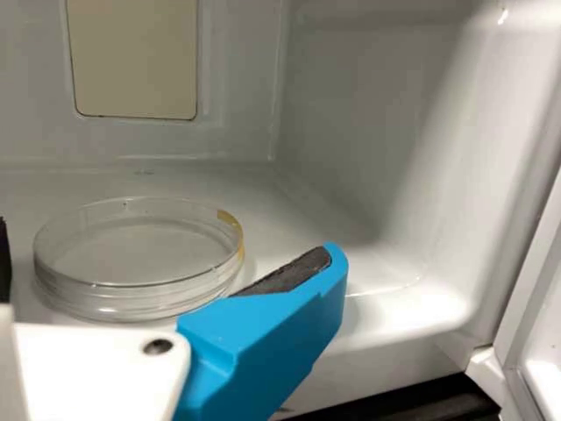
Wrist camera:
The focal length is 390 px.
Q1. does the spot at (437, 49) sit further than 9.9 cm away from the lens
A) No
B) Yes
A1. B

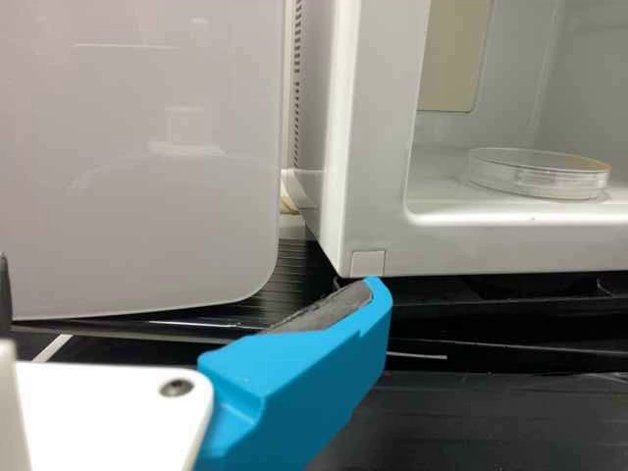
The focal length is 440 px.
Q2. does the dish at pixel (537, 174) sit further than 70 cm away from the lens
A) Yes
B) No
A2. B

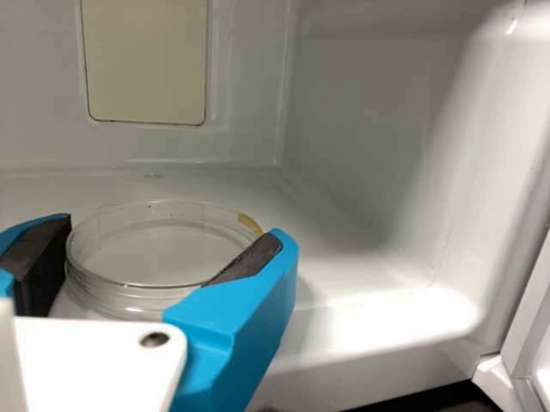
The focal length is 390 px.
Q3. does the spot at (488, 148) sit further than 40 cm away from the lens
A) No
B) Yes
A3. A

